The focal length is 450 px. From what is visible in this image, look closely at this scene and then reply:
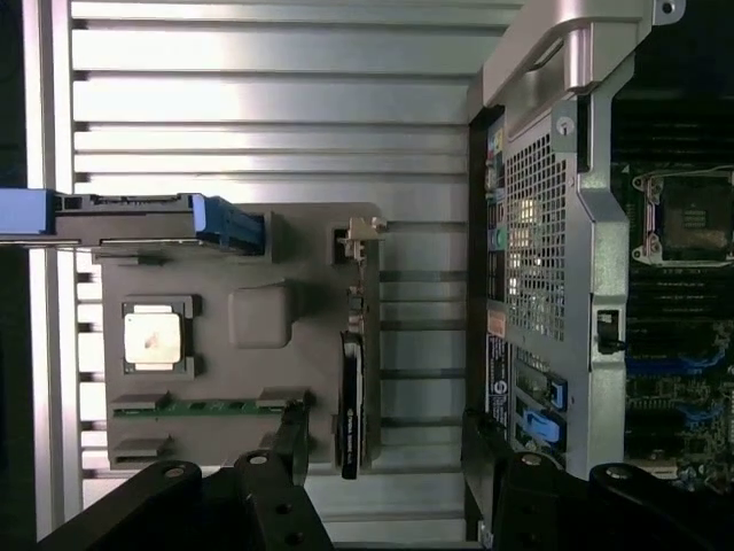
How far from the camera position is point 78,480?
0.36m

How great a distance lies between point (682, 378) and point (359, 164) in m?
0.31

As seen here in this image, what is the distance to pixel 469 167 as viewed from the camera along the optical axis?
1.143 ft

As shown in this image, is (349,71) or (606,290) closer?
(606,290)

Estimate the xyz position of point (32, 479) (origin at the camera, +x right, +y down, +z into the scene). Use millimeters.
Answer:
(-273, 163, 366)

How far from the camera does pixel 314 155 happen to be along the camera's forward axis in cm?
36.2

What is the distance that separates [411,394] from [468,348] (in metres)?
0.06

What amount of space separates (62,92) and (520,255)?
0.37 metres

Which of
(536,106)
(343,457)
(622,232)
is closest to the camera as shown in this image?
(622,232)

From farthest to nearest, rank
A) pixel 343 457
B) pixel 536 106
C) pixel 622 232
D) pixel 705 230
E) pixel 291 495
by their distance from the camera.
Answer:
pixel 705 230, pixel 343 457, pixel 536 106, pixel 622 232, pixel 291 495

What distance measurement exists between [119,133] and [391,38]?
0.23 meters

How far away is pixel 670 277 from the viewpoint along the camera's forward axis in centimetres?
35.2

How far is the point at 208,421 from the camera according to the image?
356mm

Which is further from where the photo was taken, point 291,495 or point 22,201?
point 22,201

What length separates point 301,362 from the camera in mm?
361

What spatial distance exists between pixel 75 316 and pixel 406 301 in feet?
0.88

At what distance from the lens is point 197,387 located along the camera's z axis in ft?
1.17

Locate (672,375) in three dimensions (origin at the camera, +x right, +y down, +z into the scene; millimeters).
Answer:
(244, 76, 356)

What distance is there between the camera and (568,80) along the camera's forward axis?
21.0 cm

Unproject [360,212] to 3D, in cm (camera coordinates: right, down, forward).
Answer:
(-0.4, -5.4, 35.9)

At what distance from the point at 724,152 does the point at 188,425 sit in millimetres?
473

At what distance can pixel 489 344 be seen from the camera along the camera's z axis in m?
0.35

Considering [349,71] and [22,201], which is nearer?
[22,201]
